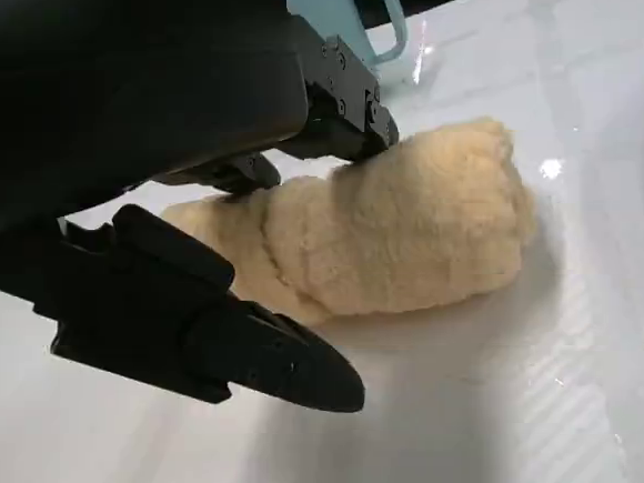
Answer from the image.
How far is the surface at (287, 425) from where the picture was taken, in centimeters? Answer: ~17.1 cm
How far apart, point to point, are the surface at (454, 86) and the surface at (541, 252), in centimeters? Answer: ~16.5 cm
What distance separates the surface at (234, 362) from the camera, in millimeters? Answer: ~95 mm
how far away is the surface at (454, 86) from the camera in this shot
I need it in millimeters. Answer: ~291 mm
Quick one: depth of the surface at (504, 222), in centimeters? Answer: ~13.8 cm
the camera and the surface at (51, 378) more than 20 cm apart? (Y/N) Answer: Y
